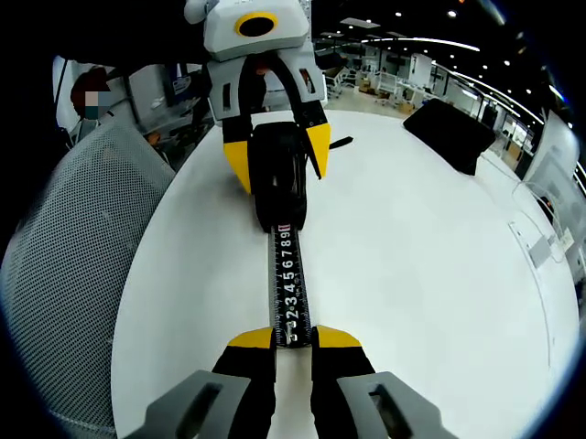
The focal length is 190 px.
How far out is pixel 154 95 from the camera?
1545mm

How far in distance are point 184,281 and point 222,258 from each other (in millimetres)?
42

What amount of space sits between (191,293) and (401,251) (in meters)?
0.191

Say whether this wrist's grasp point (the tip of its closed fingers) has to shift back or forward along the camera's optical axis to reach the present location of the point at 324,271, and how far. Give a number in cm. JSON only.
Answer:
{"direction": "forward", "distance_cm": 2.9}

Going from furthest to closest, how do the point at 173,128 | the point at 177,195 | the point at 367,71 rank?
the point at 367,71 → the point at 173,128 → the point at 177,195

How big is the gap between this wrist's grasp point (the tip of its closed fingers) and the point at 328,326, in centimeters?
2.1

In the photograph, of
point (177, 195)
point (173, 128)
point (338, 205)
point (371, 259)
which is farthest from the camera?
point (173, 128)

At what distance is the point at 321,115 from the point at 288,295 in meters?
0.145

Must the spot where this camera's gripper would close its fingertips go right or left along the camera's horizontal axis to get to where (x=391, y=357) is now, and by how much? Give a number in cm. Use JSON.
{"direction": "right", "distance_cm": 6.6}

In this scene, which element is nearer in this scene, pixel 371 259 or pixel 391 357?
pixel 391 357

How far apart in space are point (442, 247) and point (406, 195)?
0.080 metres

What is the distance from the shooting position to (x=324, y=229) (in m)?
0.181

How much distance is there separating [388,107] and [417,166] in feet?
11.975

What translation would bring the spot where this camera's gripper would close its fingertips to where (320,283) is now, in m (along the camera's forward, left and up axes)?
(0.022, -0.016, 0.020)

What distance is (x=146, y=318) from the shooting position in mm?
123

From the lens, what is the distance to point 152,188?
0.244 metres

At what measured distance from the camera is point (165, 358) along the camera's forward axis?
0.103 m

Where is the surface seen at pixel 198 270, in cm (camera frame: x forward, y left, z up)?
(15.6, 8.6, -3.5)

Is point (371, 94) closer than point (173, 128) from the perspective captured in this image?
No

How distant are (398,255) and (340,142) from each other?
0.224 metres

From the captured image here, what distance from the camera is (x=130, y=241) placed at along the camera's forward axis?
0.192m

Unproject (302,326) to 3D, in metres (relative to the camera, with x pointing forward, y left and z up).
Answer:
(0.114, -0.005, -0.061)

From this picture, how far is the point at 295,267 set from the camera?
0.478 ft

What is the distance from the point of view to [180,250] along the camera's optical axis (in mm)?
170

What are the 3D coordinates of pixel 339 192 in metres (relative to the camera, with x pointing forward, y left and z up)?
(0.212, -0.050, 0.044)

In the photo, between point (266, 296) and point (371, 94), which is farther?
point (371, 94)

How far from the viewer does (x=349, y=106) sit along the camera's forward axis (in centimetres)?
252.9
